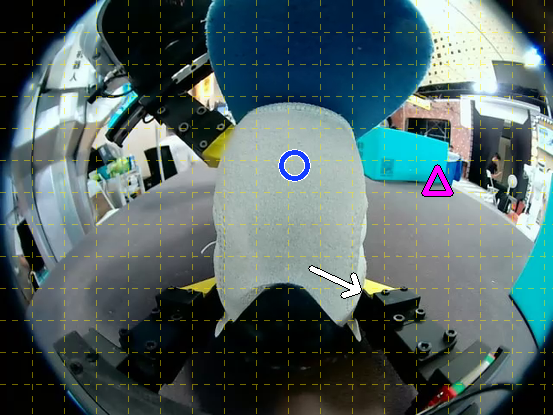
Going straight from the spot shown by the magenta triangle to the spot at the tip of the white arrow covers 596 mm.
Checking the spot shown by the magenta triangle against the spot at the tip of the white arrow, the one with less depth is the spot at the tip of the white arrow.
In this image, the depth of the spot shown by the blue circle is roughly 61 mm.
